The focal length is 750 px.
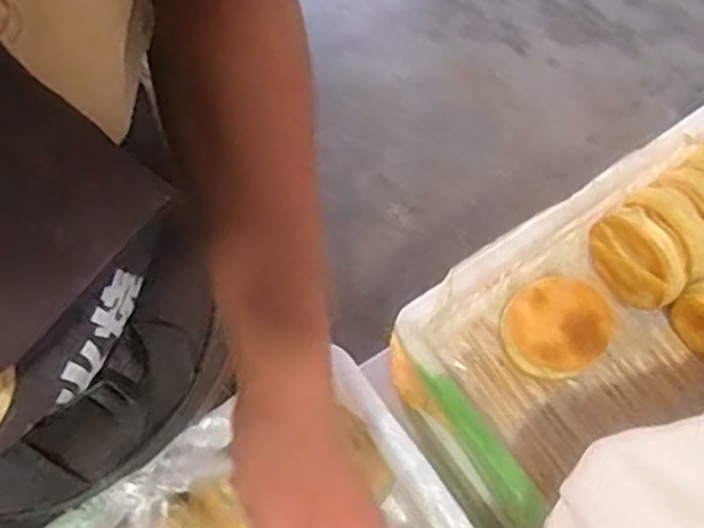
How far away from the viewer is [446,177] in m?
1.732

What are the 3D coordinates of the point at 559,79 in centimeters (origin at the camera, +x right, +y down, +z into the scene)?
(52.1, -46.0, 185.2)

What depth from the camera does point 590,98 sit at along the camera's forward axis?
1.815m

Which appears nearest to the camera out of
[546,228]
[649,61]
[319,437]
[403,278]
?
[319,437]

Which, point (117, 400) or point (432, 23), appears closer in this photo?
point (117, 400)

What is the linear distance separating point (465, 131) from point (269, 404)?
1.534 m

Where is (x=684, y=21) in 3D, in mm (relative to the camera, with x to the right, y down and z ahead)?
(865, -629, 1910)

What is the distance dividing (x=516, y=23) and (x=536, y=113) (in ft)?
0.927

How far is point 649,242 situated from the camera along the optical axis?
0.650m

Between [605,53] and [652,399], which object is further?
[605,53]

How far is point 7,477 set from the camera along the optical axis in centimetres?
39.5

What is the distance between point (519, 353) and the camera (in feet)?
2.251

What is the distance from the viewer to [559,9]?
1.965 metres

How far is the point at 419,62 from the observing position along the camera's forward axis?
1.890 metres

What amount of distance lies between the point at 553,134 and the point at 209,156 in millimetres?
1481

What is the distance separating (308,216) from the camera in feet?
1.311

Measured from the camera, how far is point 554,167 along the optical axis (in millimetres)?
1712

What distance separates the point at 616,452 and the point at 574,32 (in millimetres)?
1655

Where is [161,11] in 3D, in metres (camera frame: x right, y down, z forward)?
(-0.103, -0.137, 0.415)

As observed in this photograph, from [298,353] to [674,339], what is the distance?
49.3 cm

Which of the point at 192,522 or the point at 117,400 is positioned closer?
the point at 117,400

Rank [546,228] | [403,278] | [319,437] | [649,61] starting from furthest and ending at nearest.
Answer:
[649,61] → [403,278] → [546,228] → [319,437]
